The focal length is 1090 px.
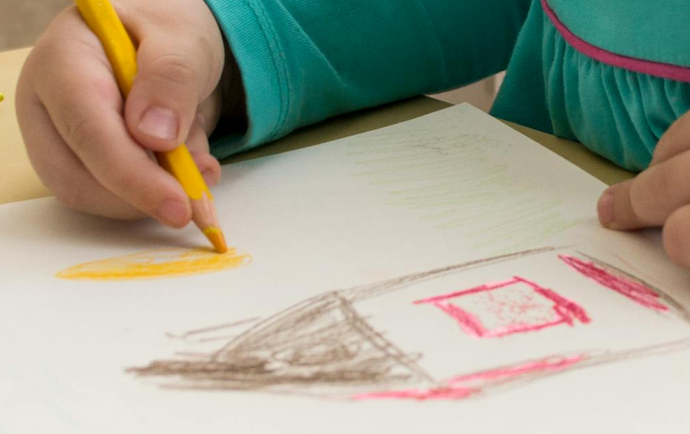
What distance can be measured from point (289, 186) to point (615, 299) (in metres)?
0.14

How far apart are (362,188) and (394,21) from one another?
0.13m

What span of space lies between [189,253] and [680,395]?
0.57 feet

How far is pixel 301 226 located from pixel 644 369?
139mm

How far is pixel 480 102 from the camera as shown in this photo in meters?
0.82

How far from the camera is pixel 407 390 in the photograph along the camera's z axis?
0.27m

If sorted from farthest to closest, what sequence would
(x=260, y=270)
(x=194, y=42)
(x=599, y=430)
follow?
1. (x=194, y=42)
2. (x=260, y=270)
3. (x=599, y=430)

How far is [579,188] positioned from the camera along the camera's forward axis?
15.7 inches

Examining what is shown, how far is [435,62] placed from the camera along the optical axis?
0.52m

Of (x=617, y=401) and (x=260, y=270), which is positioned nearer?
(x=617, y=401)

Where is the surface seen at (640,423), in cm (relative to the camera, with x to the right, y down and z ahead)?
(7, 5, 26)

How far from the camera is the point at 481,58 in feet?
1.83

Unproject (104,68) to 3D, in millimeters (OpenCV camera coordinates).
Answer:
(-87, -54, 396)

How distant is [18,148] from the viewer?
18.6 inches

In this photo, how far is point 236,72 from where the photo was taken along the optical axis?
46 cm

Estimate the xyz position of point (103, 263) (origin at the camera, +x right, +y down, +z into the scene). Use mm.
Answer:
(-79, 15, 363)

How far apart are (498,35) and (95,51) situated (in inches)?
9.5

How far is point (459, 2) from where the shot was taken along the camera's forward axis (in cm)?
54

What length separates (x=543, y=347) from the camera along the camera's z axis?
0.29m

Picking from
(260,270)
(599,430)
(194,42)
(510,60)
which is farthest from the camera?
(510,60)

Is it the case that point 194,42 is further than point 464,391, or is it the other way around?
point 194,42

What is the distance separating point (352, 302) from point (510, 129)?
0.16 m

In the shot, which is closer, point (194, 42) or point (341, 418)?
point (341, 418)
